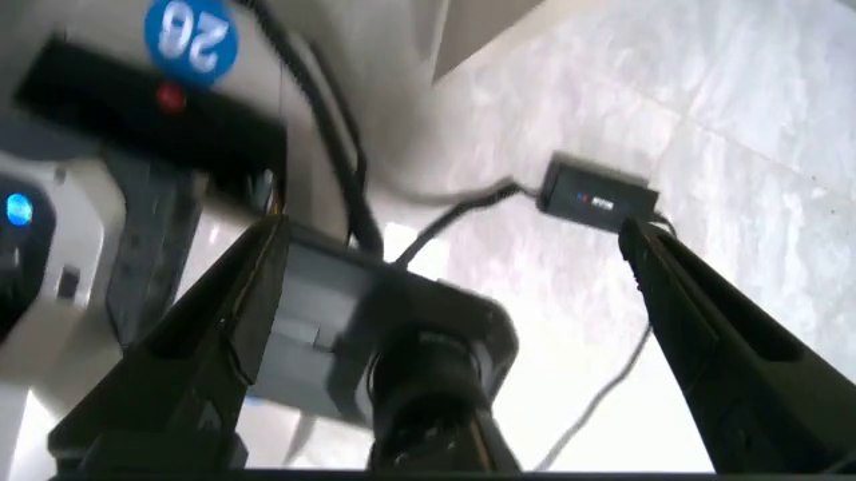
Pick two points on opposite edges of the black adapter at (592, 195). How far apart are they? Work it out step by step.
Real size ≈ 21.0 cm
Endpoints: (545, 181), (652, 213)
Size in pixels = √((652 - 545)² + (213 - 181)²) = 112 px
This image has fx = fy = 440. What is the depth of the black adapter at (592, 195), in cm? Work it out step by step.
Depth = focal length · real size / size in pixels = 440 · 21.0 / 112 = 82.5 cm
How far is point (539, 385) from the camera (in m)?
0.94
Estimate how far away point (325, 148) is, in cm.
51.5
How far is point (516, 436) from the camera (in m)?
0.97
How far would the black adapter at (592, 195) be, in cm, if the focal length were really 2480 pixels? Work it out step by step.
Depth = focal length · real size / size in pixels = 2480 · 21.0 / 112 = 465.0 cm
